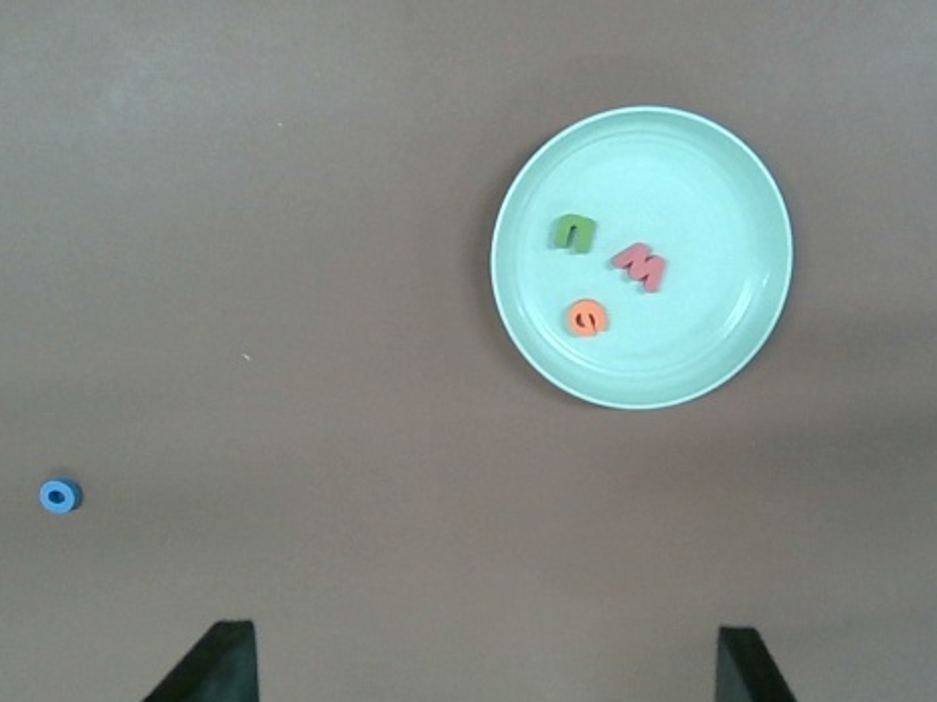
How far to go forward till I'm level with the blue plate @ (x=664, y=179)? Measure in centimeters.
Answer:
Approx. 37.2 cm.
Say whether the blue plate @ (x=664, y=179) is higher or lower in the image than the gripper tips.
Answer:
Higher.
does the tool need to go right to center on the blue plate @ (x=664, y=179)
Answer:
Yes.
